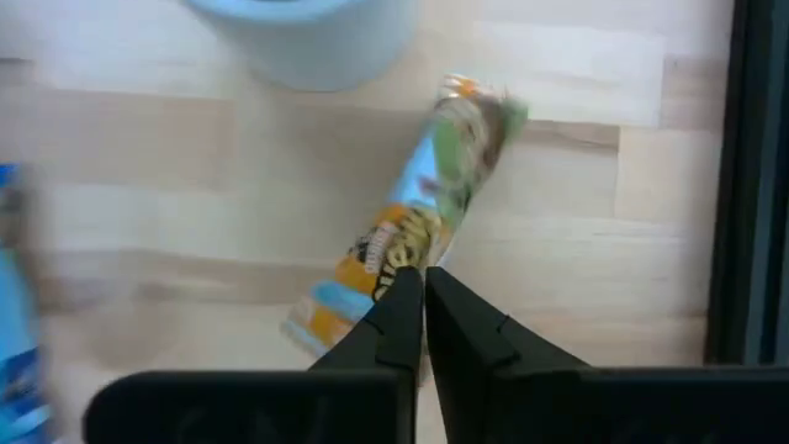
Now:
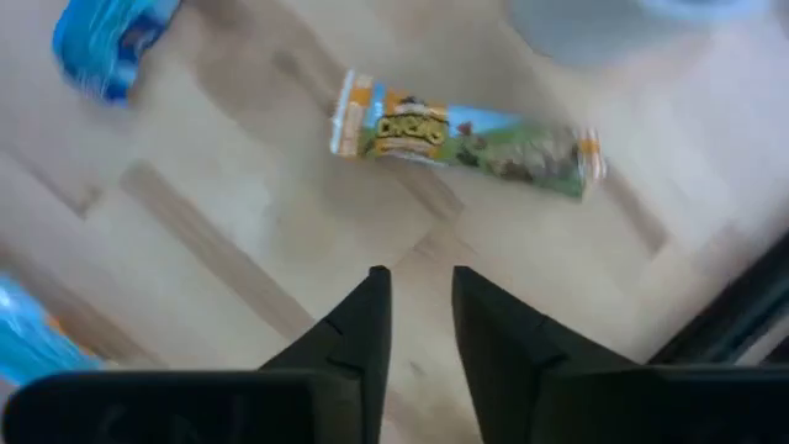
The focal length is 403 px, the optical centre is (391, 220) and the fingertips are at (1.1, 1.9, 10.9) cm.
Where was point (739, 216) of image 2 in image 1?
[669, 48]
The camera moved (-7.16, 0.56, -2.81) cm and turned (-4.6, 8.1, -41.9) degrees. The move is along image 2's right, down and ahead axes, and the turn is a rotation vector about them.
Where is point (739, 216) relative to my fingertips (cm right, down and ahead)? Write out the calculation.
Match in image 1: (669, 48)
Lens distortion: small
With the camera's turn undone = (669, 48) rotated by (4.6, -8.1, 41.9) degrees = (648, 226)
Disparity in x = 648 - 739 = -91 px
Pixels from centre = 648 - 391 = 257 px
Depth = (focal length × move right - pixels from centre × move ahead) / disparity = (403 × (-7.16) - 257 × (-2.81)) / (-91) = (-2885.48 - (-722.17)) / (-91) = -2163.31 / (-91) = 23.8 cm
Right of the camera ≈ 20.9 cm
Down from the camera ≈ -0.2 cm
Offset = (right, down, depth) - fingertips = (20.9, -0.2, 23.8) - (1.1, 1.9, 10.9) = (19.8, -2.1, 12.9) cm
Between the fingers? no
